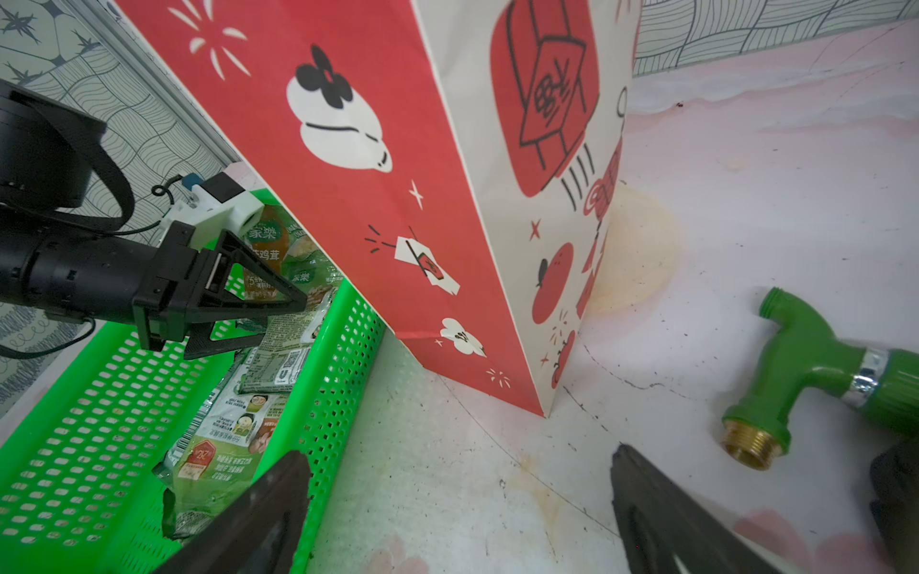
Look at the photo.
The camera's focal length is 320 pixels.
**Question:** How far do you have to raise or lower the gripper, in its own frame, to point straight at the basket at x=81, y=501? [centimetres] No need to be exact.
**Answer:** Down by 17 cm.

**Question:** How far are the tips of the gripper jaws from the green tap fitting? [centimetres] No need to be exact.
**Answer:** 17 cm.

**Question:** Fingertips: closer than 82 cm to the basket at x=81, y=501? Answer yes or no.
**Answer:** yes

